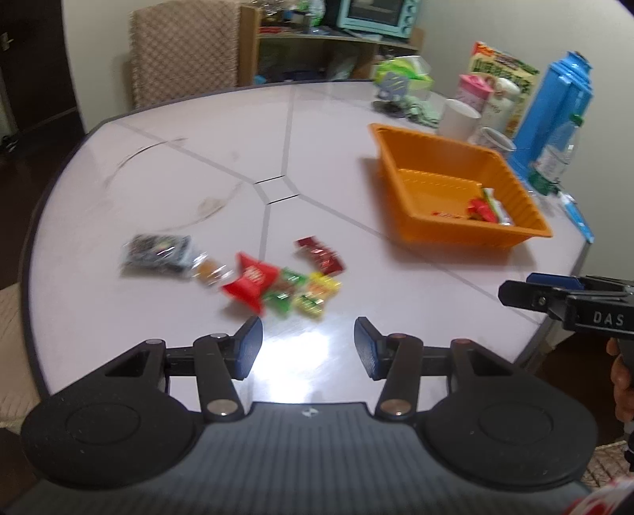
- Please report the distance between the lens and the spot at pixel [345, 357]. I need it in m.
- The camera is 0.268 m from the spot at pixel [345, 357].
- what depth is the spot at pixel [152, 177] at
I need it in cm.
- That's 38.3 cm.
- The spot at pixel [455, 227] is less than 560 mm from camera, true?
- yes
